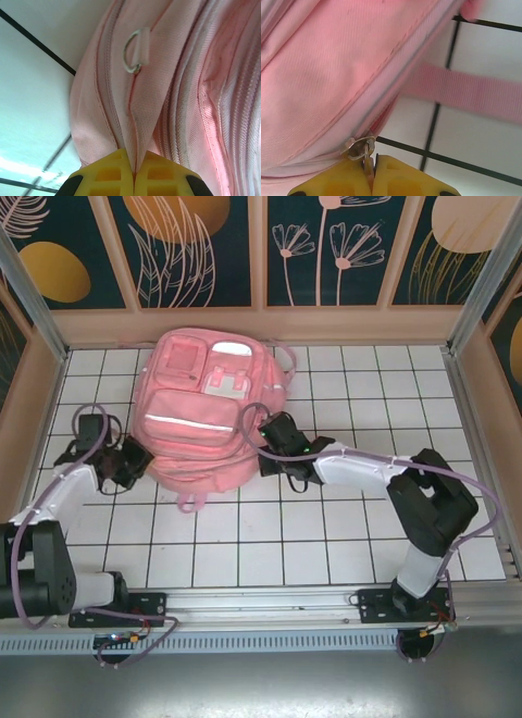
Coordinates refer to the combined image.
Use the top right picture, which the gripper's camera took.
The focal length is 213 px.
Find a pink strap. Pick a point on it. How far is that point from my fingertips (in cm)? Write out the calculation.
Where the fingertips would meet: at (372, 169), depth ~ 9.3 cm
Pink strap: at (475, 91), depth ~ 14.5 cm
Ahead = object depth - fingertip depth = 14.5 - 9.3 = 5.2 cm
Right of the fingertips ~ 7.2 cm
Down from the fingertips ~ -3.4 cm
Distance = sqrt(ahead**2 + right**2 + down**2) = sqrt(5.2**2 + 7.2**2 + (-3.4)**2) = 9.5 cm
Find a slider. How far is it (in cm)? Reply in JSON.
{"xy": [358, 147], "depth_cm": 8.1}
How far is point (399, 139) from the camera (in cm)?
14.9
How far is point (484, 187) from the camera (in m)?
0.135
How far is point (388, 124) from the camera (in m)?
0.152
